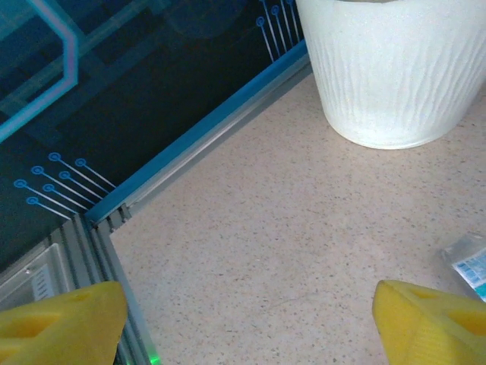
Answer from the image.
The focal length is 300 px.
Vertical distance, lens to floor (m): 0.41
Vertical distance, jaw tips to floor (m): 0.32
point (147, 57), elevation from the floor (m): 0.16
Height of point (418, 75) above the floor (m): 0.15
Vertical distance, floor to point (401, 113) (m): 0.09
